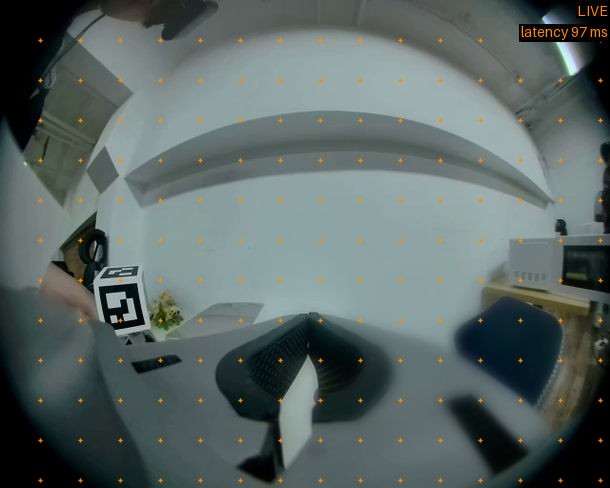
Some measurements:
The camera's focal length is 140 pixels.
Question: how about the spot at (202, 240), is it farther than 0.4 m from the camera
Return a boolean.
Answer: True

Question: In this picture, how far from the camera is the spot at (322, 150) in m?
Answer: 0.530 m.

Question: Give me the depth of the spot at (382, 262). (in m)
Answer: 0.511 m.

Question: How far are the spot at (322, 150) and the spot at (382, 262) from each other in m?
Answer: 0.510 m.

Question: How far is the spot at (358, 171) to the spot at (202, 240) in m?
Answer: 0.708 m.

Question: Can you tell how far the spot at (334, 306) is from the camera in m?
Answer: 0.511 m.

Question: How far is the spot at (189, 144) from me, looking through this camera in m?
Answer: 0.415 m.

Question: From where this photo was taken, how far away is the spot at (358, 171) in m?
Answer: 0.524 m.

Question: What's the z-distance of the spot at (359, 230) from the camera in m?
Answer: 0.518 m.

